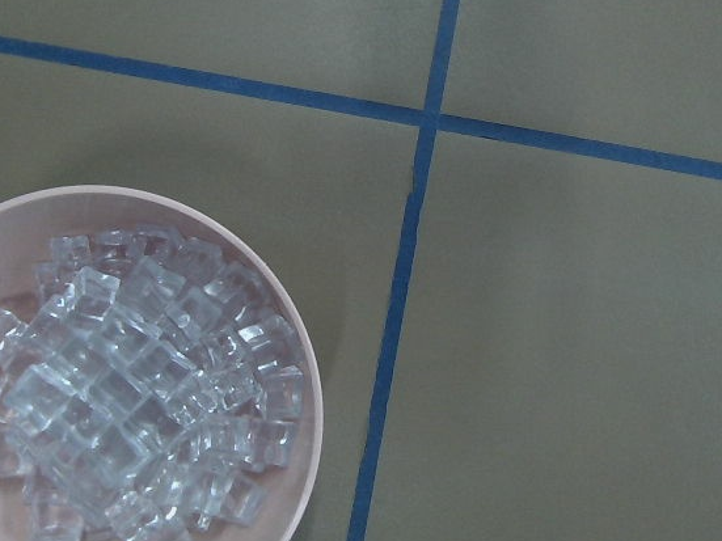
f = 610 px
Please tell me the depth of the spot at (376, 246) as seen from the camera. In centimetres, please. Its depth is about 36.0 centimetres.
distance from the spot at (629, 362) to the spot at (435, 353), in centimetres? Somewhere around 11.5 centimetres.
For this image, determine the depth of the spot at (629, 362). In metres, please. It's 0.359 metres away.
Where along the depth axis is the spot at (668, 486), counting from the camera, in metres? 0.360 metres from the camera.
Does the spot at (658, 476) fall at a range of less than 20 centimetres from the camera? Nope.
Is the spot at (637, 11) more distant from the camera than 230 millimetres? Yep.
